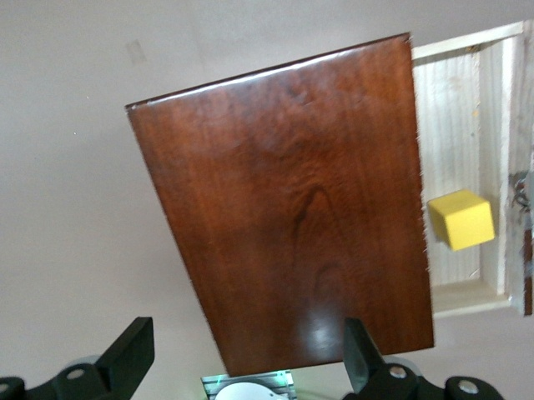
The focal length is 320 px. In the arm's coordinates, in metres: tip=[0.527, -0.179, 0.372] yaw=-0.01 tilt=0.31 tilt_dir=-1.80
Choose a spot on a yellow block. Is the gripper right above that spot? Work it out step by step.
Yellow block: at (461, 219)
Going straight down, the gripper lands at: (270, 201)
Offset right in the image ≈ 0.210 m
Offset up in the image ≈ -0.037 m
Image right, in the arm's axes = (cos(yaw), sin(yaw)) = (cos(-0.01), sin(-0.01)) = (1.000, -0.010)
Image up, in the arm's axes = (-sin(yaw), cos(yaw)) = (0.010, 1.000)
Move = offset right × image right + offset up × image up = 0.210 × (1.000, -0.010) + (-0.037) × (0.010, 1.000) = (0.210, -0.039) m
Target = tip + move = (0.527, -0.179) + (0.210, -0.039) = (0.737, -0.218) m
Length of the move = √(0.210² + (-0.039)²) = 0.214 m
Lined up (within 0.02 m)? 0.214 ≥ 0.02, so no
